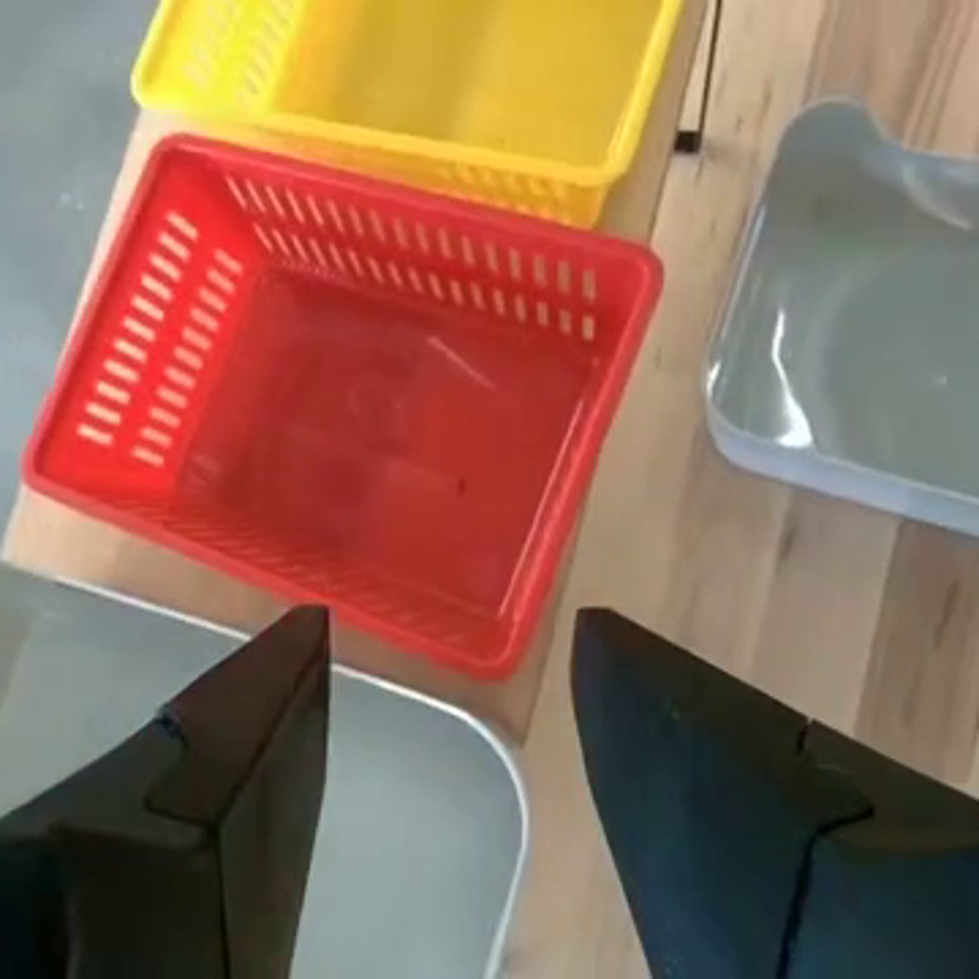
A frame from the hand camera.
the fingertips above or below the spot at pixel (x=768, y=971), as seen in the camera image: above
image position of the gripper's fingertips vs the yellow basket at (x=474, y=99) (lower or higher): lower
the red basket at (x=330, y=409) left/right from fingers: 3.0 centimeters to the left
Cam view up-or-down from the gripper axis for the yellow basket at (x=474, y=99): up
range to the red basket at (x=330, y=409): 29.8 centimeters
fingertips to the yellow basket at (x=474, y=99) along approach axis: 24.3 centimeters
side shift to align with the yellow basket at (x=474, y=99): 2.0 centimeters to the right
